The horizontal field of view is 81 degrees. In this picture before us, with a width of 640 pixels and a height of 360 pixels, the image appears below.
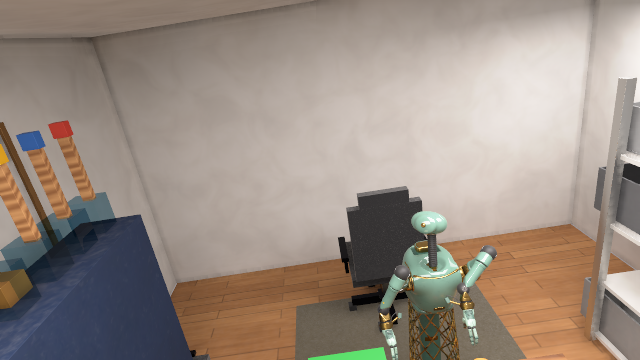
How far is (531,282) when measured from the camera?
3.440 meters

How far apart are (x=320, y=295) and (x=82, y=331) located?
7.711 ft

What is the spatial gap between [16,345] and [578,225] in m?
4.769

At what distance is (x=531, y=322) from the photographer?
118.78 inches

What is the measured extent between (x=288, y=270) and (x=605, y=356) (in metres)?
2.828

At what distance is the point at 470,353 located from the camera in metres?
2.823

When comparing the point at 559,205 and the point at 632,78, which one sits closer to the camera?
the point at 632,78

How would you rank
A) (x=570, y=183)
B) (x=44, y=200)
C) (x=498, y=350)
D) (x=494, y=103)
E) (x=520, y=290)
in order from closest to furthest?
(x=44, y=200)
(x=498, y=350)
(x=520, y=290)
(x=494, y=103)
(x=570, y=183)

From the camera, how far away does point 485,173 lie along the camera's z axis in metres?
3.955

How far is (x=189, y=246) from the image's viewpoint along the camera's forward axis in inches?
162.56

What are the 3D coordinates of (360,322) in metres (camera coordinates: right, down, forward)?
(0.353, 1.242, 3.286)

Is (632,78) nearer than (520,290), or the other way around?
(632,78)

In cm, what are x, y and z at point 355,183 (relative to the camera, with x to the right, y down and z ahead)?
(37.1, 3.7, 393.8)

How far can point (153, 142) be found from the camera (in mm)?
3696

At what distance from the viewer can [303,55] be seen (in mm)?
3459

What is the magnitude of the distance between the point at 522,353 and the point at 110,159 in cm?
369.3

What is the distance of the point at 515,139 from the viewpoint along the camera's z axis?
3833mm

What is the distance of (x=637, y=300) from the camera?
2.385m

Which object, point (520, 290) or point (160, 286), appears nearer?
point (160, 286)

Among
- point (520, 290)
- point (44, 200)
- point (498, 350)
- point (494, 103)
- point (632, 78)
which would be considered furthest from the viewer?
point (494, 103)

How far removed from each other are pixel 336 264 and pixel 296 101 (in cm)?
182.0

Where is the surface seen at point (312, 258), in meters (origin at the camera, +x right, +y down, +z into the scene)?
(-0.084, 0.884, 4.246)

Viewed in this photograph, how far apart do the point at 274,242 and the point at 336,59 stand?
2.031 meters
